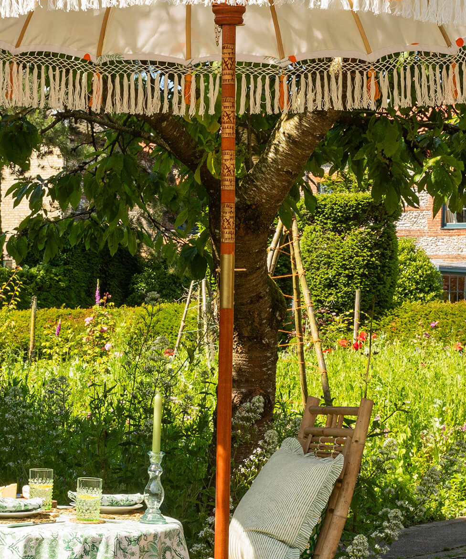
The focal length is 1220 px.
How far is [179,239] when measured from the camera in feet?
28.0

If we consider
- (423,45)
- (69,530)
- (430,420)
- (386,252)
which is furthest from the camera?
(386,252)

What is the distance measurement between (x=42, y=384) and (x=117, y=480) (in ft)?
5.61

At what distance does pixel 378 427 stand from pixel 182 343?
420cm

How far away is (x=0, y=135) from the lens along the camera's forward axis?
21.3 ft

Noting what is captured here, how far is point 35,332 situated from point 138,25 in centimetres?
1117

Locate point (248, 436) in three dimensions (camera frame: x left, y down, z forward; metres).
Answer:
(-0.08, 0.80, 6.23)

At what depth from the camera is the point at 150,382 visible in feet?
24.9

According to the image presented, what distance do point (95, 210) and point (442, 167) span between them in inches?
79.7

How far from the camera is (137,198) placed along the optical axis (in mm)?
7032

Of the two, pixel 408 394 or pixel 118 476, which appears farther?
pixel 408 394

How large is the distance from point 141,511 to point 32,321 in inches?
326

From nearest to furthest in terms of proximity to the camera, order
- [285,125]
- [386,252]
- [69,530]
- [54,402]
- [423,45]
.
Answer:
[69,530] → [423,45] → [285,125] → [54,402] → [386,252]

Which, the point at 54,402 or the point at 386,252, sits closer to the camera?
the point at 54,402

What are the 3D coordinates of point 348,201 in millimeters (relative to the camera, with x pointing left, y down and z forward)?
(-2141, -1451, 22558)

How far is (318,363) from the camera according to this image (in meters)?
7.51

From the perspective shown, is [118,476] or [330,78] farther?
[118,476]

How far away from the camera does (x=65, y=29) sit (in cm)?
493

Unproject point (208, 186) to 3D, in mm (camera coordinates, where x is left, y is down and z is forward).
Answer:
(126, -474, 6217)

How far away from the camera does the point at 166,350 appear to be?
1156 cm

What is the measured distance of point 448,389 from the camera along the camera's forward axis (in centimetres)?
1136

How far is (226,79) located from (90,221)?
3339mm

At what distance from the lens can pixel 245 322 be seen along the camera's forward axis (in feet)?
20.9
